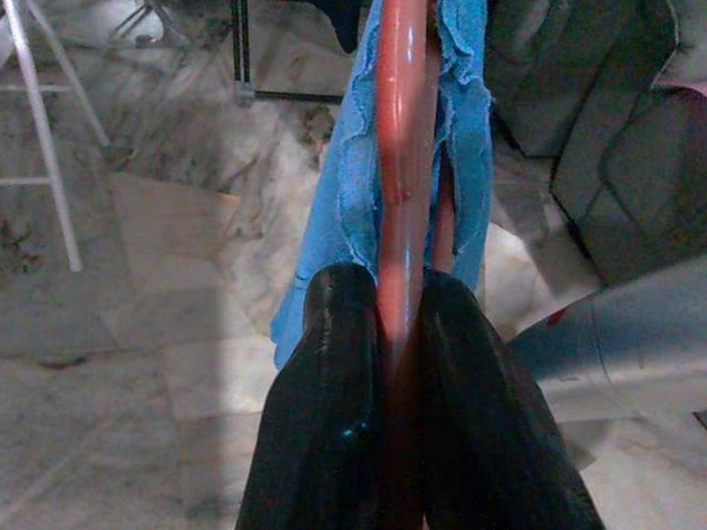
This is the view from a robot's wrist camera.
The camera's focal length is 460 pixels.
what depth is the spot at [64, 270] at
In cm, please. Depth: 90.3 centimeters.
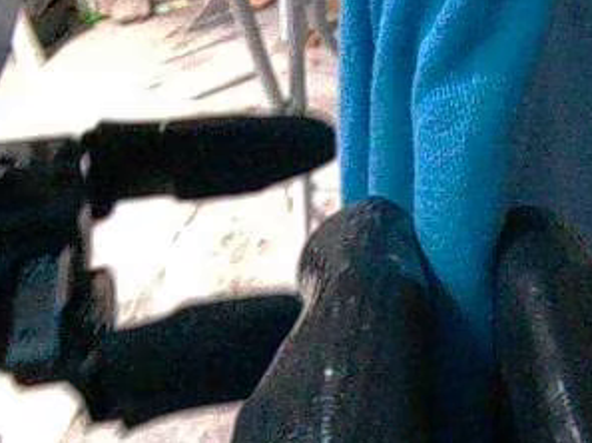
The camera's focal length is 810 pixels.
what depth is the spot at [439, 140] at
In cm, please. Depth: 8.2 centimeters.
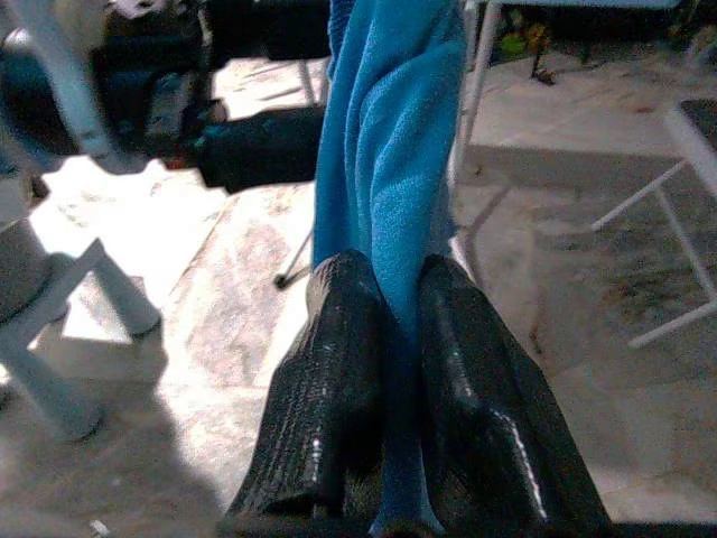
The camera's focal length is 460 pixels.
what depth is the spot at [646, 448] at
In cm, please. Depth: 83.5 centimeters.
